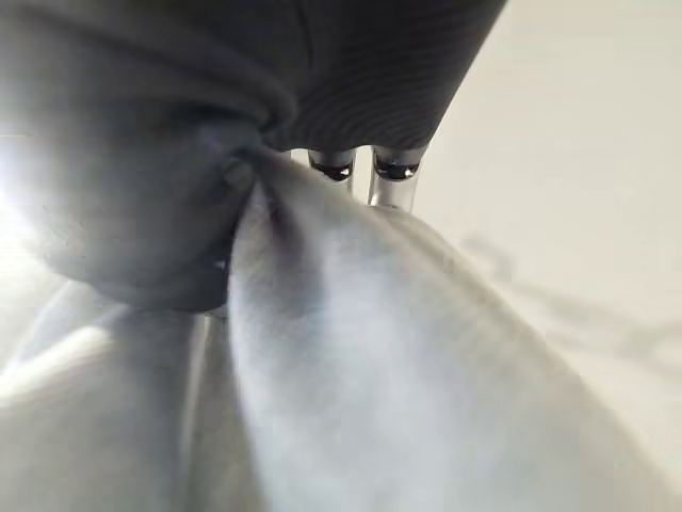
**Along the viewing direction, how far away is the point at (238, 118)? In mm, please.**
I'd say 63 millimetres.

**Along the viewing direction, how far away is the point at (442, 296)? In mm, please.**
I'd say 75 millimetres.

**Along the viewing direction, how far away is the point at (559, 385)? In mm, please.**
I'd say 69 millimetres.

**Along the viewing direction, how far away is the point at (88, 356)? In mm, please.**
I'd say 75 millimetres.

**Along the viewing direction, how far away is the point at (403, 75)? In mm, please.**
I'd say 67 millimetres.

**Along the viewing direction, how far away is the point at (193, 469)? In mm, please.**
I'd say 69 millimetres.

**Looking at this photo, what's the depth of the point at (20, 390)? In mm, please.**
Around 67 millimetres.

